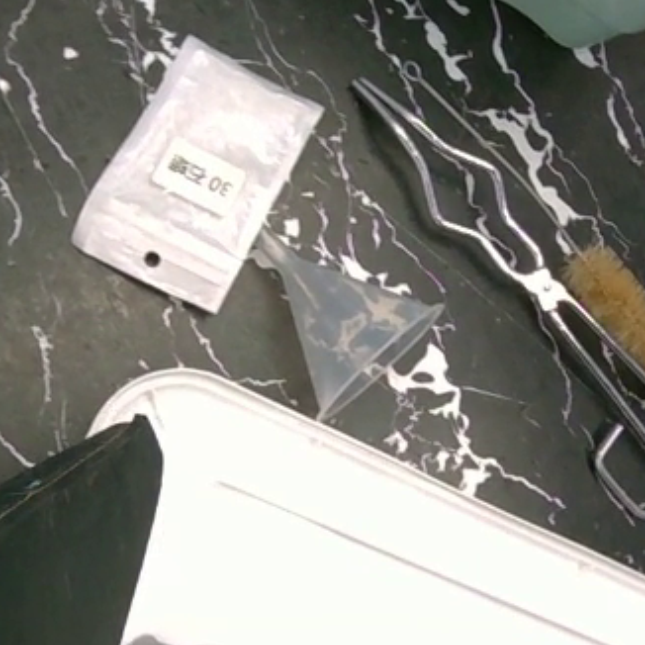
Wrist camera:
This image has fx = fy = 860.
<question>To head to the funnel, should the white packet move down or up in the image?</question>
<answer>Down.</answer>
<question>Does the white packet span more than 3 cm in width? Answer yes or no.</question>
<answer>Yes.</answer>
<question>To get the white packet over to the funnel, would it have to go right or left in the image?</question>
<answer>Right.</answer>
